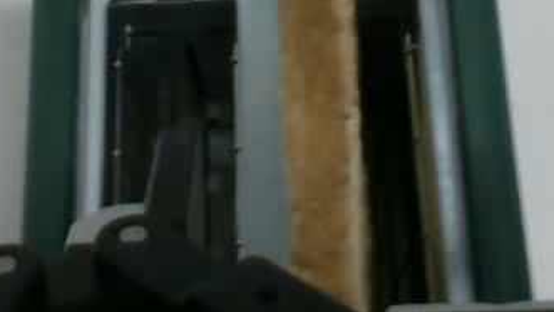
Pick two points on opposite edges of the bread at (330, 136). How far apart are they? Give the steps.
Actual size ≈ 1.6 cm
Edges: (284, 139), (360, 135)
Size in the image = sqrt((360 - 284)^2 + (139 - 135)^2) = 76 px
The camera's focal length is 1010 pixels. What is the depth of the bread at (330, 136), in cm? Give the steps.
Depth = focal length * actual size / size in the image = 1010 * 1.6 / 76 = 21.3 cm
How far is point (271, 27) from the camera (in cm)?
27.3
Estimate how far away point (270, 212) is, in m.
0.256
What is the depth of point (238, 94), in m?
0.268
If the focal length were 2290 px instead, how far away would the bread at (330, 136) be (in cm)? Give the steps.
Depth = focal length * actual size / size in the image = 2290 * 1.6 / 76 = 48.2 cm
